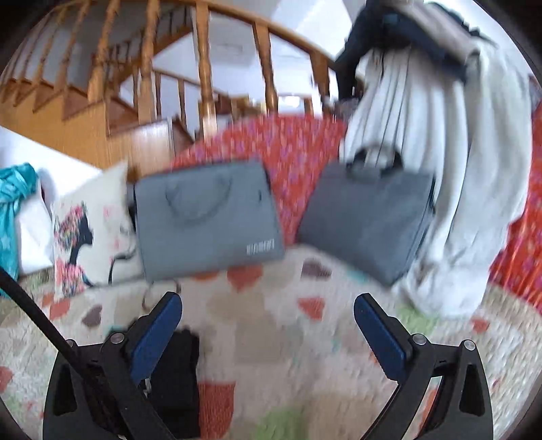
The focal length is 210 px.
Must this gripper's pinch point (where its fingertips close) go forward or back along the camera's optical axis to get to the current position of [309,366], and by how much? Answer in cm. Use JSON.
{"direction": "forward", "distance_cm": 11.6}

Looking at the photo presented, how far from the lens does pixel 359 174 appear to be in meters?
0.470

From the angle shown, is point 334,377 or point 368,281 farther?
point 368,281

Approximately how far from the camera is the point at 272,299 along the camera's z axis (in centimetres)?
39.2

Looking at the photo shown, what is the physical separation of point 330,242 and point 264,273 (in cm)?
17.9

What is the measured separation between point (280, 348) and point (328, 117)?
0.630 metres

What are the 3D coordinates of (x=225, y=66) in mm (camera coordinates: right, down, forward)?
(-811, -3160, 2965)

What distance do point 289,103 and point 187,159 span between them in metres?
4.397

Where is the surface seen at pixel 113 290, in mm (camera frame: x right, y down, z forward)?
(-413, 155, 427)

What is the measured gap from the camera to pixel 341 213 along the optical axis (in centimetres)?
48.7

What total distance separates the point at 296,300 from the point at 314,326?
0.247 feet

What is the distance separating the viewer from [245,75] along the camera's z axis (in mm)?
3138

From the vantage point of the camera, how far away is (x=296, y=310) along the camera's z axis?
1.174 feet

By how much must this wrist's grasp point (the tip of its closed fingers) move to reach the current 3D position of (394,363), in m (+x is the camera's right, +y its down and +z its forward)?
(0.048, 0.015, -0.071)

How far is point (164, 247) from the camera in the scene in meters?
0.476

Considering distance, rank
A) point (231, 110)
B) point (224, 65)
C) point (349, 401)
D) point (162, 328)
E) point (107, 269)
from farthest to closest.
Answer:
point (224, 65) → point (231, 110) → point (107, 269) → point (349, 401) → point (162, 328)

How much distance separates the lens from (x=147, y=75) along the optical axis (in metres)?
0.534

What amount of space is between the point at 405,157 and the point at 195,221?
1.792 feet

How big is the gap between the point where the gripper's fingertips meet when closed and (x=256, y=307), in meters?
0.263

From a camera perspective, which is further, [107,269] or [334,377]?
[107,269]

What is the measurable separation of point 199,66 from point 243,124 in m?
0.407

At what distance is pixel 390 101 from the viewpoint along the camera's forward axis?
41.3 centimetres

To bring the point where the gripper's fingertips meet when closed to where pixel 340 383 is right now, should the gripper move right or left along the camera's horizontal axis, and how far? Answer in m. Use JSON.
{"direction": "right", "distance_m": 0.094}

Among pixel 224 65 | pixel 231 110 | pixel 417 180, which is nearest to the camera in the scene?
pixel 417 180

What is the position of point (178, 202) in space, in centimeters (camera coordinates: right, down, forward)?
(-22.8, -7.5, 48.9)

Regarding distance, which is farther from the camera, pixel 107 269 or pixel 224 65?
pixel 224 65

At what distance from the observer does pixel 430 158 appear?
347 millimetres
